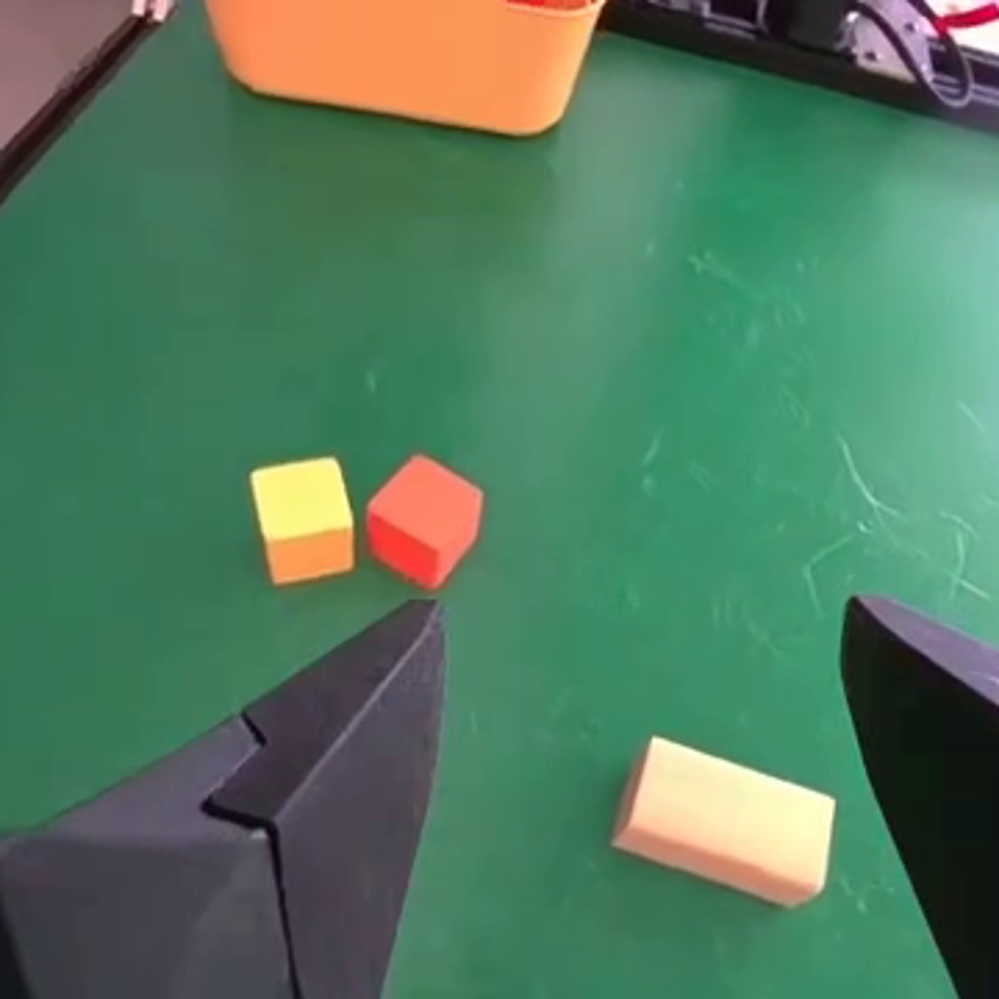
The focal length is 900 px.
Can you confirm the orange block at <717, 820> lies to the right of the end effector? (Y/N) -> Y
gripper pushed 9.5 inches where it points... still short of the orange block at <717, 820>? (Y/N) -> N
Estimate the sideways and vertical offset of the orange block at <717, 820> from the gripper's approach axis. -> 1.2 inches right; 5.1 inches down
